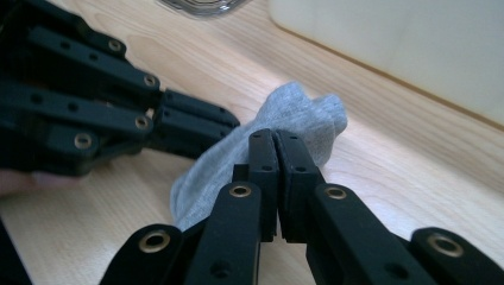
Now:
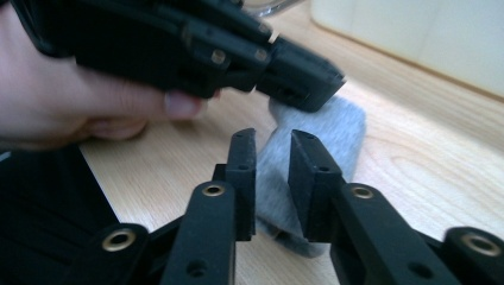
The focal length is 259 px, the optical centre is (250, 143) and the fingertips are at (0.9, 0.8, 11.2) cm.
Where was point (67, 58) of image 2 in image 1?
out of view
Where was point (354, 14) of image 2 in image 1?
[317, 17]
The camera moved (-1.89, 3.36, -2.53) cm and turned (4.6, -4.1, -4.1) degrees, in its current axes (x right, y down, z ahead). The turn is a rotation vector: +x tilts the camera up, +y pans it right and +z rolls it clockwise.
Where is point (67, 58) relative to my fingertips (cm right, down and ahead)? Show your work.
Same point in image 1: out of view, so can't triangulate
Depth by eye ~ 9.9 cm
Right of the camera = (x - centre x) * depth / focal length = (67 - 250) * 9.9 / 259 = -7.0 cm
Down from the camera = (y - centre y) * depth / focal length = (58 - 143) * 9.9 / 259 = -3.2 cm
From the fingertips = (right, down, depth) - fingertips = (-7.0, -3.2, 9.9) - (0.9, 0.8, 11.2) = (-7.9, -4.0, -1.3) cm
Would the fingertips close on that exact spot? no
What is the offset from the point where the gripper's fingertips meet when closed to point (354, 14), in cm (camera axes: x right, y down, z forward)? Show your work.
Same point in image 1: (317, 17)
Lens distortion: small
Without the rotation = (317, 17) rotated by (-4.6, 4.1, 4.1) degrees = (343, 45)
Shift in y = 45 - 14 = 31 px
Pixels from centre = 45 - 143 = -98 px
Depth = (focal length * move down - pixels from centre * move ahead) / shift = (259 * 3.36 - (-98) * (-2.53)) / 31 = (870.24 - 247.94) / 31 = 622.3 / 31 = 20.1 cm
Right of the camera ~ 8.2 cm
Down from the camera ~ -10.1 cm
From the fingertips = (right, down, depth) - fingertips = (8.2, -10.1, 20.1) - (0.9, 0.8, 11.2) = (7.3, -10.9, 8.9) cm
Would the fingertips close on that exact spot? no
